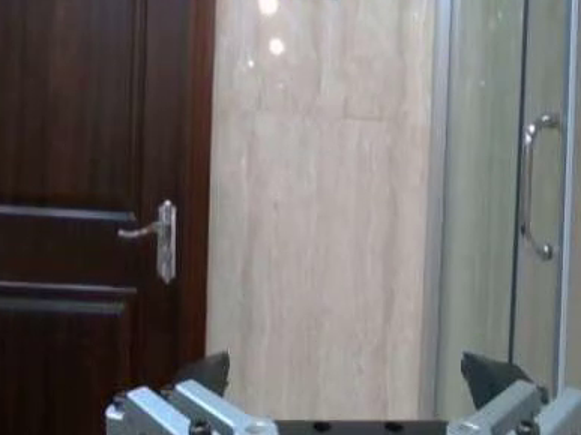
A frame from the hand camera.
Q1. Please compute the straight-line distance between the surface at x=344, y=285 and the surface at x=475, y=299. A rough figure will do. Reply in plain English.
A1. Just about 12 inches.

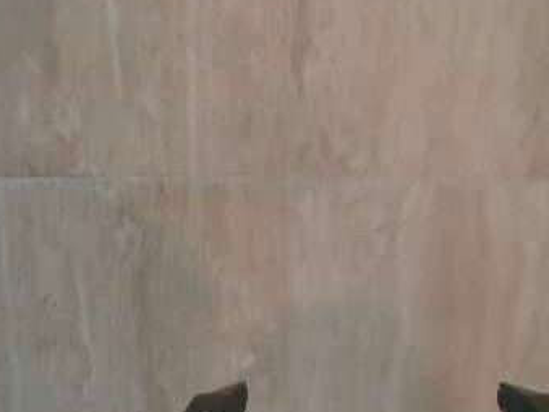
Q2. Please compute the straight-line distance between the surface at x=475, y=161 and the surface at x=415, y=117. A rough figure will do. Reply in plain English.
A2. Just about 2 inches.

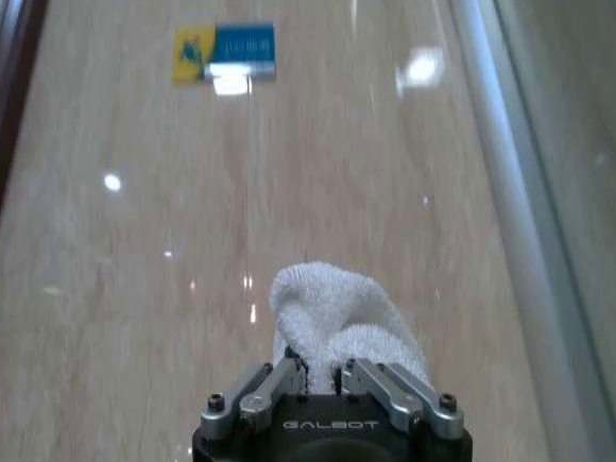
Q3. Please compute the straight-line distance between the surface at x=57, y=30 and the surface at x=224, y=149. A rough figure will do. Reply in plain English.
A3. Just about 11 inches.

